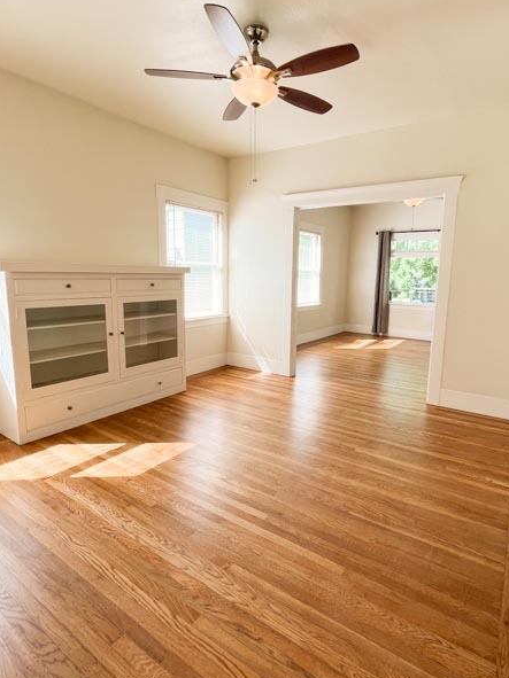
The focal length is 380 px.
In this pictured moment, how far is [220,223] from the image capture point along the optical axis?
16.9 ft

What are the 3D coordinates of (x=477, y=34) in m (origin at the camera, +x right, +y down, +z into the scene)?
(1.39, -1.90, 2.23)

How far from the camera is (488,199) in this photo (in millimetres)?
3290

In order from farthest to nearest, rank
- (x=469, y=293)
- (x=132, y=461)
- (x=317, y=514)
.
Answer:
(x=469, y=293) → (x=132, y=461) → (x=317, y=514)

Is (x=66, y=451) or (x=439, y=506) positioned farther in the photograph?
(x=66, y=451)

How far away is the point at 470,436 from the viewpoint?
3091 mm

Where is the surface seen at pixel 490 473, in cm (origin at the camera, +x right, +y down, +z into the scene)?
(166, 94, 254)

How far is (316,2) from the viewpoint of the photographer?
2068mm

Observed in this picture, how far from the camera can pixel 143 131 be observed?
4.11 metres

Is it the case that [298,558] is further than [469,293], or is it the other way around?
[469,293]

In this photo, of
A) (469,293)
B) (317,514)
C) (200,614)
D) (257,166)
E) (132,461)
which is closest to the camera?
(200,614)

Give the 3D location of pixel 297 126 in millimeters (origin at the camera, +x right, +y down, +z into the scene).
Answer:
(453, -2184, 3852)

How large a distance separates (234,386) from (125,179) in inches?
99.1

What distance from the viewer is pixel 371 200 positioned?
13.3ft

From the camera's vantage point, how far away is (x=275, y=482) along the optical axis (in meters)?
2.50

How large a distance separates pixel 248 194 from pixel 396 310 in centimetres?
431

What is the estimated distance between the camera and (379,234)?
761 centimetres

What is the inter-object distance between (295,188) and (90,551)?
13.4 feet

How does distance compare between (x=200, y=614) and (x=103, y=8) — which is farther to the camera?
(x=103, y=8)

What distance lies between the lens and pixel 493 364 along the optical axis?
11.2ft

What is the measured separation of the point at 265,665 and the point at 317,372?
397 cm

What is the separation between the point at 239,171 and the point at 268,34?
8.83 feet

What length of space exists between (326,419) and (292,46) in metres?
2.93
